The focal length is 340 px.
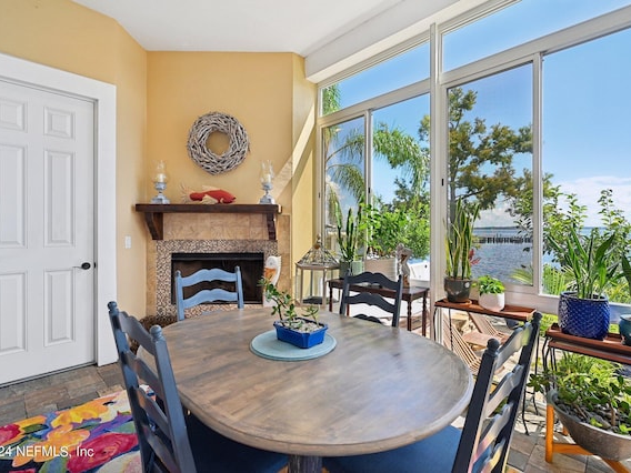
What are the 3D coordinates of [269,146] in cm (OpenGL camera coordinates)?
(-51, 100, -382)

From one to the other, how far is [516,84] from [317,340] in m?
2.32

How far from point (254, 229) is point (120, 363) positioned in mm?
2778

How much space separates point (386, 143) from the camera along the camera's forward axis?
3.33m

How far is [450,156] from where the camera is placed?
2786mm

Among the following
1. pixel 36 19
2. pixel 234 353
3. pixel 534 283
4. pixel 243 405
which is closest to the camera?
pixel 243 405

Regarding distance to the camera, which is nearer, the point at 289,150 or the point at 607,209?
the point at 607,209

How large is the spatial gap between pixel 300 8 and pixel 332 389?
10.3ft

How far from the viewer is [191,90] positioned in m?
3.79

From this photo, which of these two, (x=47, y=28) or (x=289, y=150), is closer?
(x=47, y=28)

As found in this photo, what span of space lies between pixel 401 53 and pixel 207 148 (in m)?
2.21

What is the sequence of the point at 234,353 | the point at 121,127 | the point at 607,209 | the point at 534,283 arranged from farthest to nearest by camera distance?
the point at 121,127
the point at 534,283
the point at 607,209
the point at 234,353

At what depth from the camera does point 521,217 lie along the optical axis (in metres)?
2.39

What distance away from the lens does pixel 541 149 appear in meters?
2.28

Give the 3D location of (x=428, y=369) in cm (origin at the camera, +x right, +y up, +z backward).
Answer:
(39, -46, -117)

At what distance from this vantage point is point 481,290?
7.73 feet

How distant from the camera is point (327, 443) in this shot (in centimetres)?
79

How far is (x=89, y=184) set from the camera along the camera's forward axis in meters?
3.12

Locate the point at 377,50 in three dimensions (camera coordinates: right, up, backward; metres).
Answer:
(0.60, 1.80, -3.29)

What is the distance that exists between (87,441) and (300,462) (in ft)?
5.40

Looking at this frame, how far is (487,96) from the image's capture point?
8.47 feet

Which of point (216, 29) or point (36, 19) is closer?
point (36, 19)

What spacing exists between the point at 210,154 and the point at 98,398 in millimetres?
2418
